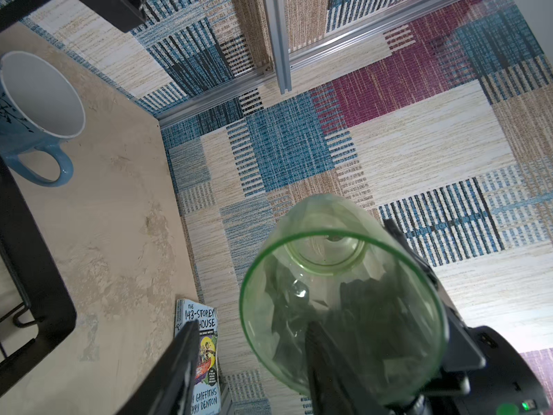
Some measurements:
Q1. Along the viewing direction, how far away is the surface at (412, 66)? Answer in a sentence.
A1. In this image, the depth of the surface at (412, 66) is roughly 60.7 centimeters.

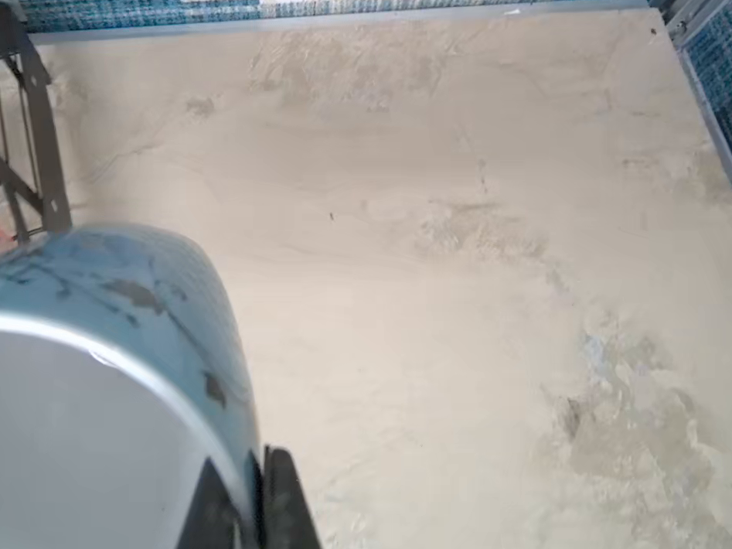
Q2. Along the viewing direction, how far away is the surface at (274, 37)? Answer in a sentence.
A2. In this image, the depth of the surface at (274, 37) is roughly 40.6 centimeters.

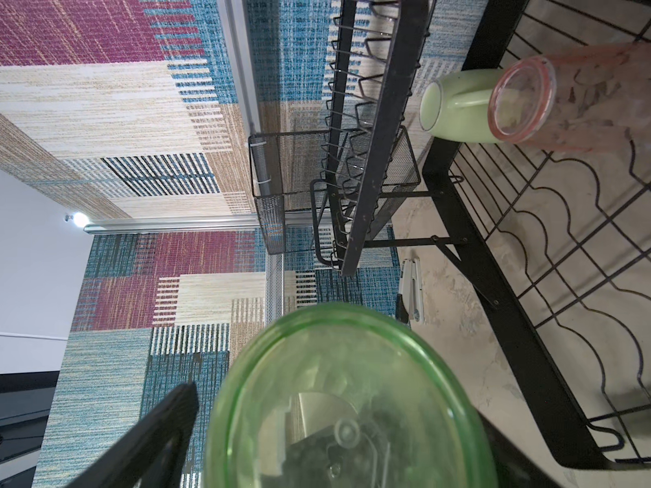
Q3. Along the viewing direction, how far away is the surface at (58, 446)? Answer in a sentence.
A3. In this image, the depth of the surface at (58, 446) is roughly 63.3 centimeters.

